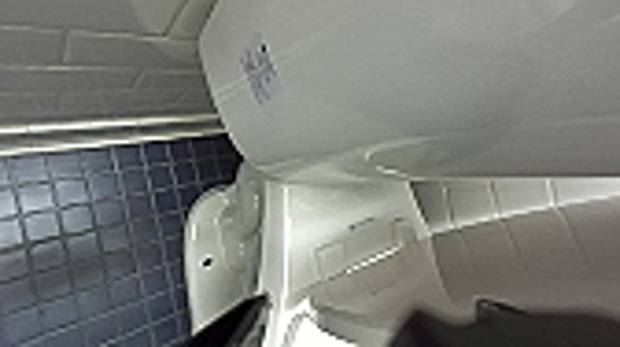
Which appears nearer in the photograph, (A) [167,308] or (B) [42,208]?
(B) [42,208]

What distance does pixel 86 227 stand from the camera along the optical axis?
636mm

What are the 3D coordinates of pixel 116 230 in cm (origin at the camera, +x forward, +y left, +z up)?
(66.5, 38.1, -9.8)

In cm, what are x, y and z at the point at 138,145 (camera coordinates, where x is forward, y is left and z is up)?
(69.9, 35.3, 7.8)

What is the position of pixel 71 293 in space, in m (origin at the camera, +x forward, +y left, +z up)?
(0.610, 0.432, -0.206)

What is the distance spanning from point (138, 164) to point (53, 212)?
17.4 cm

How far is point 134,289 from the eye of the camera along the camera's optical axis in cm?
67.1

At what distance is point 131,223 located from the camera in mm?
683

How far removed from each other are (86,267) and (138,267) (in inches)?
3.58

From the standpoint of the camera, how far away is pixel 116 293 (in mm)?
652

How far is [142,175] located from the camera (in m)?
0.708

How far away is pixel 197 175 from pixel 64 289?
0.327m

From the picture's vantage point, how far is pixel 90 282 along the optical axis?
2.065 ft

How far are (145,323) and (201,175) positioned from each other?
0.328 m

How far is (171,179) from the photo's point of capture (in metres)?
0.741

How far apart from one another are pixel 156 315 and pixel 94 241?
0.198 m

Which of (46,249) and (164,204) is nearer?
(46,249)

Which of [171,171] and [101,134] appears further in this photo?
[171,171]

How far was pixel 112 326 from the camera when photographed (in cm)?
64.0

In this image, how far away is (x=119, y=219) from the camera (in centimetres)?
67.2

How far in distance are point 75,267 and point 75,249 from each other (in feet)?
0.113
